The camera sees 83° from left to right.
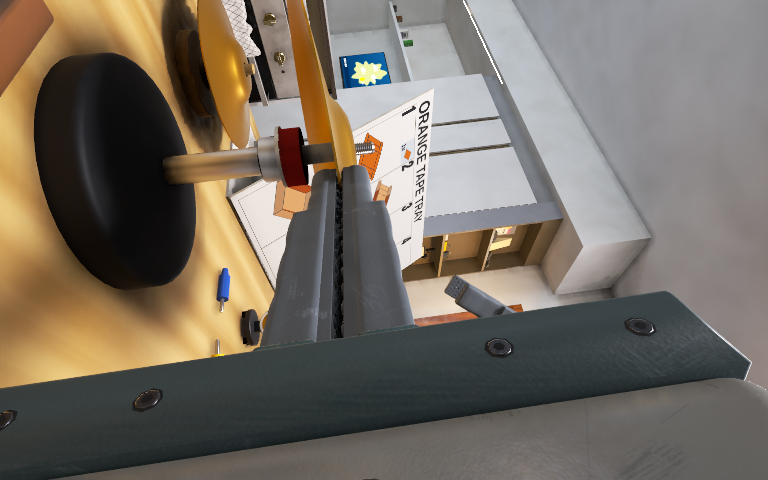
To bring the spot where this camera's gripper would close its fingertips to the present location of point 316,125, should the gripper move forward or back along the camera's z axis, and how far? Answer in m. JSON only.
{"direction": "forward", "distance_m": 0.120}

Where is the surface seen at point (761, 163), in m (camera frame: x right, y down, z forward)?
(1.818, -0.368, 2.109)

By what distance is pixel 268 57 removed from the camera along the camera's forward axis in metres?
1.46

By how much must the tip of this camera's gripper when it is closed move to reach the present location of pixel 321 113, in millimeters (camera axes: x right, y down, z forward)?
(-24, -64, 94)

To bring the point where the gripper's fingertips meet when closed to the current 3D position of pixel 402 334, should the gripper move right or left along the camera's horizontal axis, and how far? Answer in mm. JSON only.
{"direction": "right", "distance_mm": 22}

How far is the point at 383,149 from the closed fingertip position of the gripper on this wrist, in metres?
0.41

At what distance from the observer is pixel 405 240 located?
2.725ft

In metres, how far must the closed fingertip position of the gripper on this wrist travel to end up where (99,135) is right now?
0.12

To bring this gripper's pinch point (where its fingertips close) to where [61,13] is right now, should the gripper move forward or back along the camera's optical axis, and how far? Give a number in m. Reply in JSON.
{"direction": "forward", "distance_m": 0.028}

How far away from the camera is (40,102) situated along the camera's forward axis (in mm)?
206

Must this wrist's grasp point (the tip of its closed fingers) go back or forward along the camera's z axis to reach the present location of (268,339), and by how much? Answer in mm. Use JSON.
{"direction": "back", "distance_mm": 108}

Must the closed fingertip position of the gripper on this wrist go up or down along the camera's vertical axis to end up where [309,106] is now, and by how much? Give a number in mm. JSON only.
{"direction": "up", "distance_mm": 78}

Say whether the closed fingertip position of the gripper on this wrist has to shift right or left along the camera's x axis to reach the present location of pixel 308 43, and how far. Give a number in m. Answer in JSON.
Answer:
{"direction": "left", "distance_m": 0.024}

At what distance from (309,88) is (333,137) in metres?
0.15

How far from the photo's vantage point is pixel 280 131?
0.27 meters

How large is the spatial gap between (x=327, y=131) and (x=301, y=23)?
7.1cm

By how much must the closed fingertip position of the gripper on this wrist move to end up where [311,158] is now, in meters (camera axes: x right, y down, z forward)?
(-0.026, -0.028, 0.066)

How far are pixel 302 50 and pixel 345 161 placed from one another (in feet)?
0.31

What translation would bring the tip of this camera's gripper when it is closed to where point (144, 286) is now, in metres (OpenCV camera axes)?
(-0.122, 0.050, 0.052)

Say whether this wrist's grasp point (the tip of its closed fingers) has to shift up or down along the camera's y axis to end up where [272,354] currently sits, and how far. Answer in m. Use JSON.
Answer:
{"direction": "down", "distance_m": 0.043}
